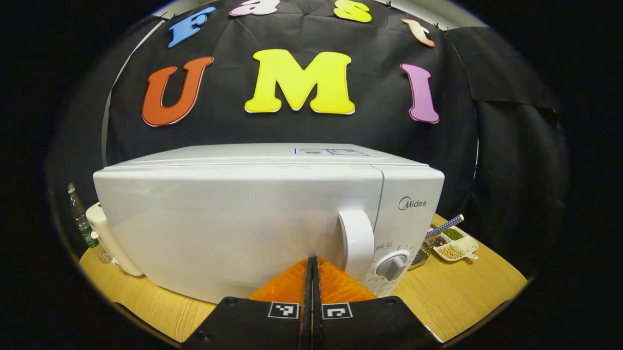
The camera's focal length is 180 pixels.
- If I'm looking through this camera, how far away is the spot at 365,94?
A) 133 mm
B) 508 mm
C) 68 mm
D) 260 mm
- B
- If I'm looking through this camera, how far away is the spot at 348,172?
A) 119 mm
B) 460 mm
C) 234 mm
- A
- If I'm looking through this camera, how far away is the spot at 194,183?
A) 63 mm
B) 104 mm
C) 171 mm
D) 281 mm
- B
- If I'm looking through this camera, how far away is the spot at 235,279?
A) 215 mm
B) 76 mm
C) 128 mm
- C
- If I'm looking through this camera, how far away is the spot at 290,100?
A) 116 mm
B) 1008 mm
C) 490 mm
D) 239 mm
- C
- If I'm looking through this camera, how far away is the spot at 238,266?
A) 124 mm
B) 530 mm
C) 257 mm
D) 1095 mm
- A
